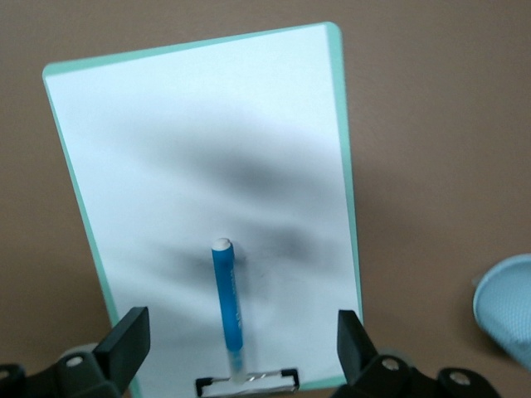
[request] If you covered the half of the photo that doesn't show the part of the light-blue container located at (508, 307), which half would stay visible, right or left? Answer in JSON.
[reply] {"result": "right"}
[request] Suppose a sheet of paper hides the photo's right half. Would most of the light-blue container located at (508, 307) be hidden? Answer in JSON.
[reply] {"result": "yes"}
